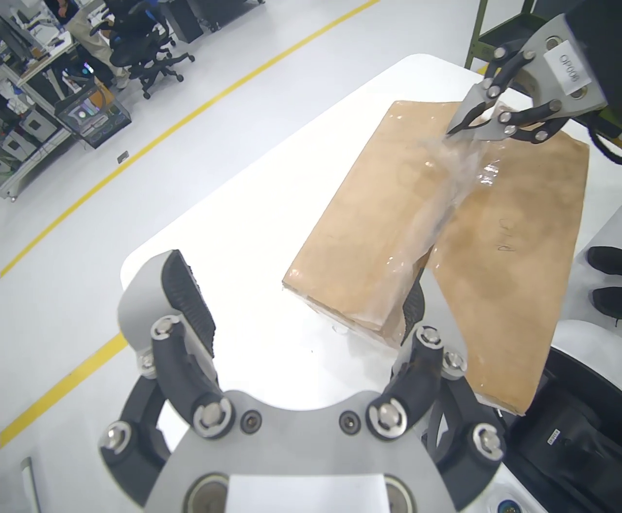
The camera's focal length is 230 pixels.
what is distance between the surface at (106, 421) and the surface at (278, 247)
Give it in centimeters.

136.0 cm

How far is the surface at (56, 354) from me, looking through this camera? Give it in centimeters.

129.6 cm

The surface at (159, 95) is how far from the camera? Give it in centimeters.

228.9 cm

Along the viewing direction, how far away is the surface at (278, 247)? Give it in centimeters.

47.1 cm

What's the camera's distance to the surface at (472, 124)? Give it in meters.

0.201 m

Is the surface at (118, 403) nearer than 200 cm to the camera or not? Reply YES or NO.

YES

